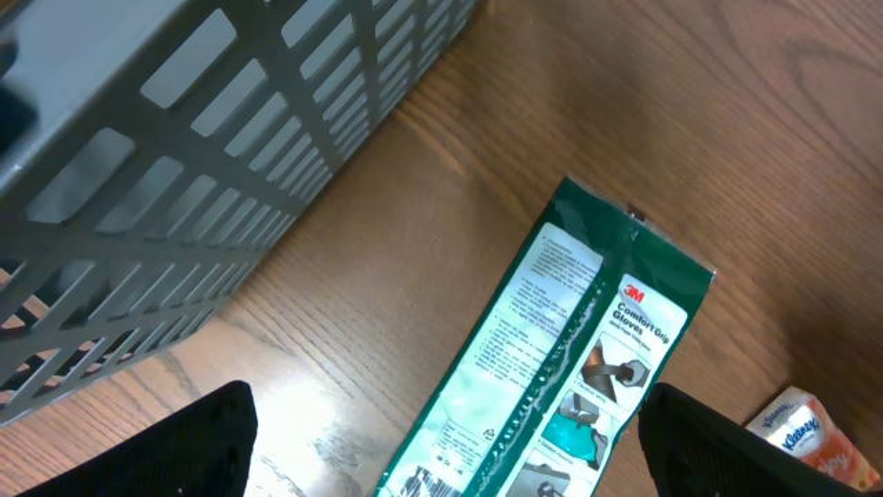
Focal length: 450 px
the packet @ (587, 316) side relative to gripper (left/right):
Right
the packet @ (587, 316) forward distance from tips along the tool axis:
202 mm
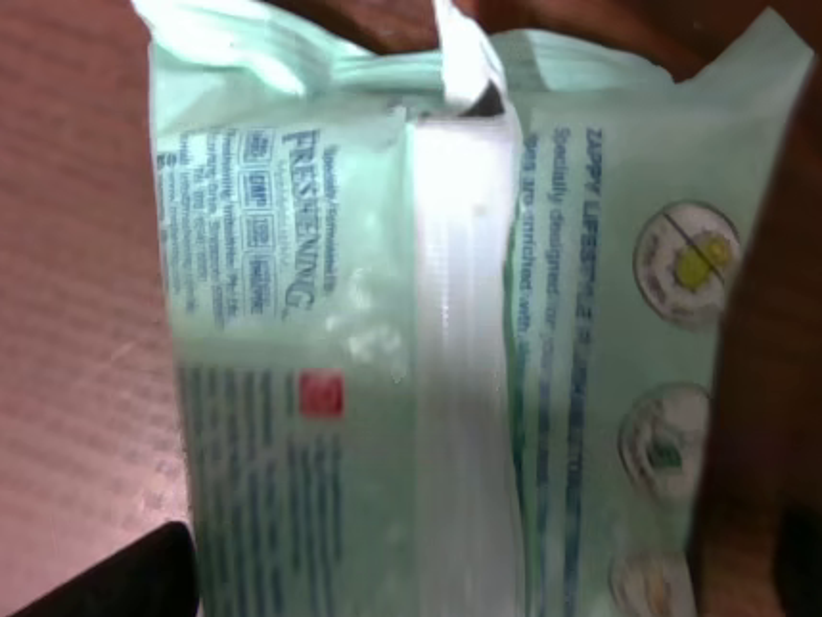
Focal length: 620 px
the packet @ (646, 150) side relative to gripper (left/right):
Right
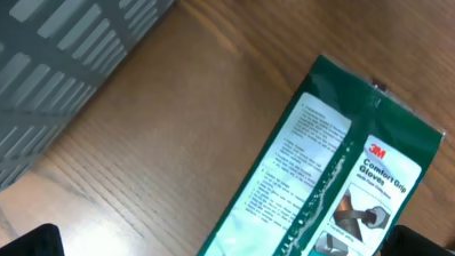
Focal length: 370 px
the grey basket @ (13, 21) side relative to gripper (left/right):
Left
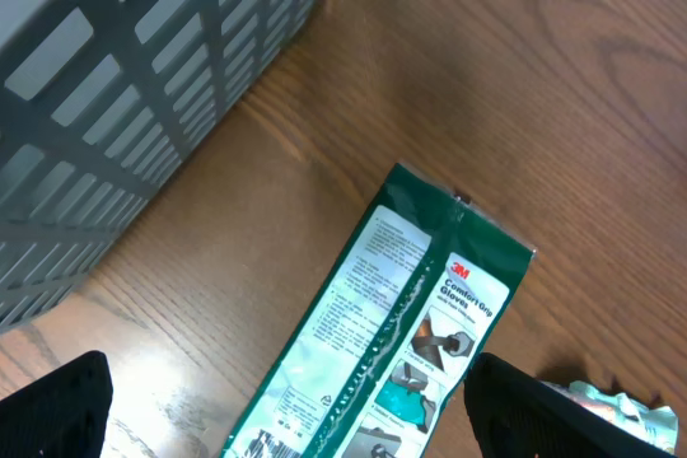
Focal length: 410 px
the grey basket @ (23, 169) side relative to gripper (left/right):
Left
